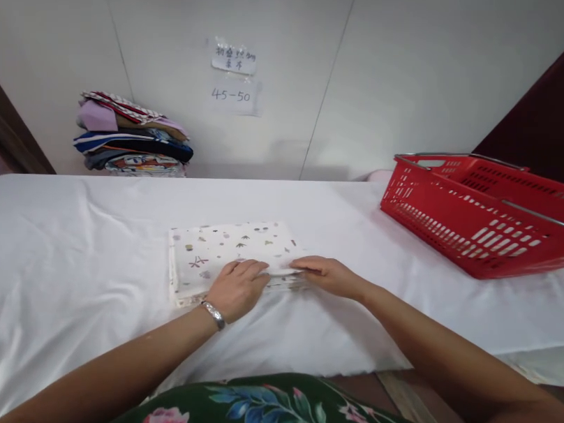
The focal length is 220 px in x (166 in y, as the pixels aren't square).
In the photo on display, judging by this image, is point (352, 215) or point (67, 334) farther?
point (352, 215)

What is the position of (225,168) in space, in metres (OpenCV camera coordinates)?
(-0.377, -0.368, 1.384)

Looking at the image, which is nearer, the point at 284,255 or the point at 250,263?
the point at 250,263

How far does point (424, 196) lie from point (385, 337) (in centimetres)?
49.0

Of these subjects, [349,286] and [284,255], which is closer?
[349,286]

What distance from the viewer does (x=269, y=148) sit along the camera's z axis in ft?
4.594

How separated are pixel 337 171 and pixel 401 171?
3.860ft

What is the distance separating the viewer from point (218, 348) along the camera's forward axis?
32.1 centimetres

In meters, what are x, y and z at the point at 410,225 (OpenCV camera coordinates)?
(0.388, 0.060, 0.733)

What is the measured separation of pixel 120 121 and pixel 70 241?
2.245 feet

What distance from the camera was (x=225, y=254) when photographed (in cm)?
46.9

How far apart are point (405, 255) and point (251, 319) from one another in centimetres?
45.5

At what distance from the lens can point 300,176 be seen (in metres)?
1.667

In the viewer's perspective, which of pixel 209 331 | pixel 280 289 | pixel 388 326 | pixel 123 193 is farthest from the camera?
pixel 123 193

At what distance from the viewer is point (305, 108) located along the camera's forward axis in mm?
1312

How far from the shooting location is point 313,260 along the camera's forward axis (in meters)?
0.420

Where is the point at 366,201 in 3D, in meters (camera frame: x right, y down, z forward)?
(0.312, -0.049, 0.889)

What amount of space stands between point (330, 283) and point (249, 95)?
1.246 meters

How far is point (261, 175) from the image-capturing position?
1.545 metres

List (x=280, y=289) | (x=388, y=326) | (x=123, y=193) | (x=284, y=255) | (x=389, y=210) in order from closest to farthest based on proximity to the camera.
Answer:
(x=388, y=326)
(x=280, y=289)
(x=284, y=255)
(x=123, y=193)
(x=389, y=210)

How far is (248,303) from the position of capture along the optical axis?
0.322 meters

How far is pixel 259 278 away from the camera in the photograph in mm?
352

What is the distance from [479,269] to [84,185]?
1.174 meters
